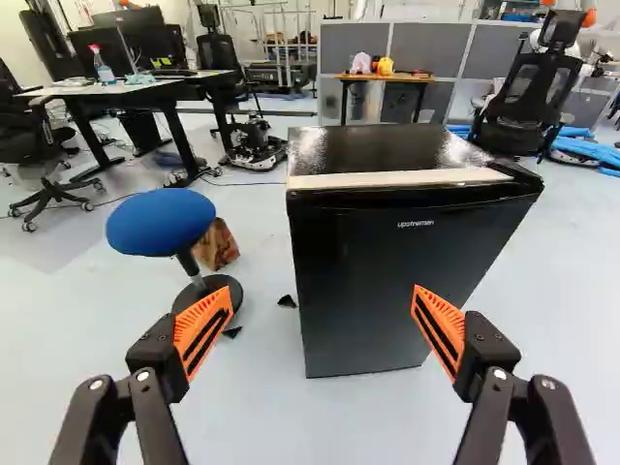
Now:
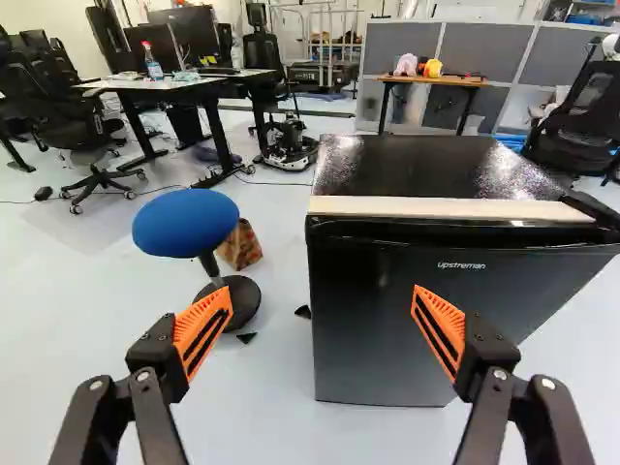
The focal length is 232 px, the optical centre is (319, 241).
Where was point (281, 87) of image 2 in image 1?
[240, 88]
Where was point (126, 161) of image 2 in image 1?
[79, 172]
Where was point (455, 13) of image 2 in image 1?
[402, 13]
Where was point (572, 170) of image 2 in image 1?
[511, 152]
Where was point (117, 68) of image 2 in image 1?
[59, 75]
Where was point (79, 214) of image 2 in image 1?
[34, 231]
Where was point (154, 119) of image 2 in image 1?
[105, 126]
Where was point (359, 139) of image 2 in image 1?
[325, 130]
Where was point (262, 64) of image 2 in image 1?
[218, 65]
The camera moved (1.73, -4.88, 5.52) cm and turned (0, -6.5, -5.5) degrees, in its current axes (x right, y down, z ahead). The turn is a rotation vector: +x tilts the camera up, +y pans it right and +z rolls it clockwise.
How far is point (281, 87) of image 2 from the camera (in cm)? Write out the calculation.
Same point in image 1: (240, 88)
Lens distortion: small
Without the rotation = (240, 88) rotated by (0, 6.5, 5.5) degrees = (283, 87)
Shift in x = 283 - 281 = 2 px, too small to triangulate
Estimated depth ≈ 260.5 cm
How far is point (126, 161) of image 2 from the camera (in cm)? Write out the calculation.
Same point in image 1: (79, 172)
Lens distortion: too large to triangulate
Estimated depth ≈ 262.0 cm
